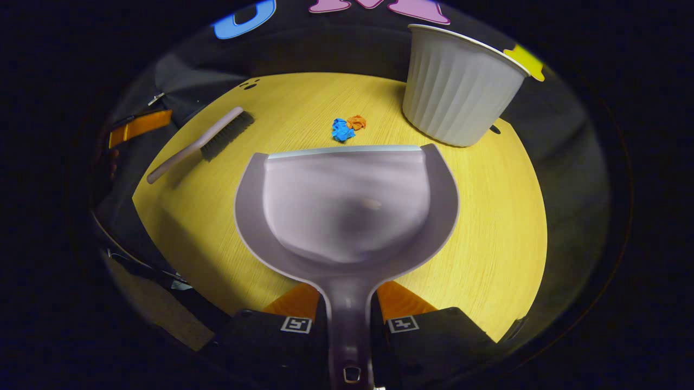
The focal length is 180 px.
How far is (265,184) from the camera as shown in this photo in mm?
186

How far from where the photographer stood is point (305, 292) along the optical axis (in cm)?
10.8

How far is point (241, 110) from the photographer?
10.99 inches

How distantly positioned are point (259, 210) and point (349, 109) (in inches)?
11.86

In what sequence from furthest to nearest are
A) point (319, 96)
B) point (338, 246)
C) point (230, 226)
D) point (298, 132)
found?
point (319, 96) → point (298, 132) → point (230, 226) → point (338, 246)

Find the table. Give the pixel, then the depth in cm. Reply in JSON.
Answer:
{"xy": [488, 227], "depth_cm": 21.0}

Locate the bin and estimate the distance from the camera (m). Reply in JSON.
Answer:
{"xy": [460, 86], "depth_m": 0.159}

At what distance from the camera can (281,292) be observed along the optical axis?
0.17 meters

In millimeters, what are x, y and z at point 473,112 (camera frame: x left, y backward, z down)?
(-204, -194, -160)

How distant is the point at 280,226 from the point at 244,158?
0.19 metres

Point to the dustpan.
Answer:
[347,211]

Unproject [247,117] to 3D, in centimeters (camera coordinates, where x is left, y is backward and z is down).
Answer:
(23.3, -31.0, -21.6)

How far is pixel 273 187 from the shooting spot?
0.19 meters

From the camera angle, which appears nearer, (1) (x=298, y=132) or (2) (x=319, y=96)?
(1) (x=298, y=132)

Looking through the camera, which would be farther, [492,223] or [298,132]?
[298,132]

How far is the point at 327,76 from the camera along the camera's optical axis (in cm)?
43.5

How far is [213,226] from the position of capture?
0.21 m

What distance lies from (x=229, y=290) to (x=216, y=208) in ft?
0.48

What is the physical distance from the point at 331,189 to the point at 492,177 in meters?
0.31

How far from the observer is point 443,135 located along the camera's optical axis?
0.896 feet
